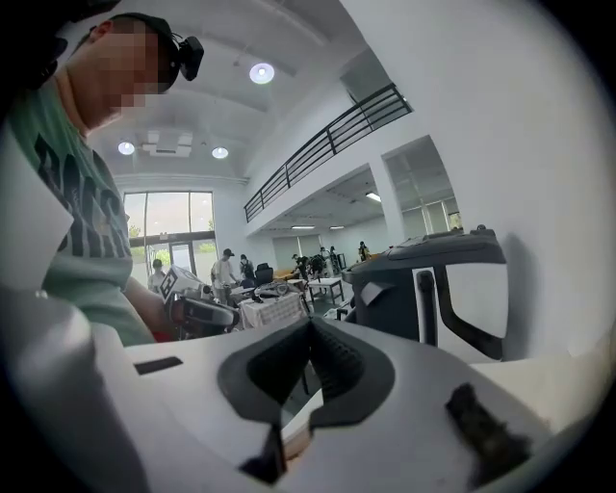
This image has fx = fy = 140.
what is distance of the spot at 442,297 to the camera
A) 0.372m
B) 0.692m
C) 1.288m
A) 0.372m
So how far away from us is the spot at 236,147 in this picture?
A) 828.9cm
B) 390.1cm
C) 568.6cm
B) 390.1cm
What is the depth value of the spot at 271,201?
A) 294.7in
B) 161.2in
B) 161.2in
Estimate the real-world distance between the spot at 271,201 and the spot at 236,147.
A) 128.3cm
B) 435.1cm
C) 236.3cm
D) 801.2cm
C) 236.3cm
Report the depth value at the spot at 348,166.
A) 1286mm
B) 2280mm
B) 2280mm
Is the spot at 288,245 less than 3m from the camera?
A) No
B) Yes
A) No
